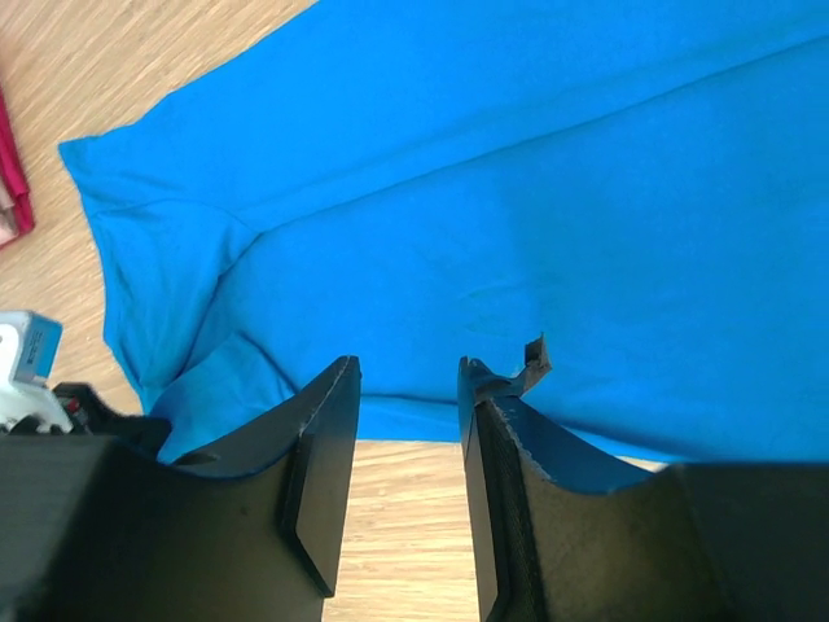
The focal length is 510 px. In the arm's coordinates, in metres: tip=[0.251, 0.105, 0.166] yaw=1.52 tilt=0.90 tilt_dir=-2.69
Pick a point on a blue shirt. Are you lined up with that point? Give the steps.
Blue shirt: pixel (492, 195)
Where the gripper would land if it went straight down: (553, 317)
Offset right in the picture ≈ -0.035 m
Offset up in the picture ≈ 0.067 m
Picture right, in the arm's axes = (cos(yaw), sin(yaw)) = (cos(1.52), sin(1.52)) = (0.051, 0.999)
Picture up, in the arm's axes = (-sin(yaw), cos(yaw)) = (-0.999, 0.051)
Move = offset right × picture right + offset up × picture up = -0.035 × (0.051, 0.999) + 0.067 × (-0.999, 0.051) = (-0.069, -0.032) m
Goal = tip + move = (0.251, 0.105) + (-0.069, -0.032) = (0.182, 0.073) m
Distance to move = √((-0.069)² + (-0.032)²) = 0.076 m
Lined up (within 0.02 m)? 0.076 ≥ 0.02, so no
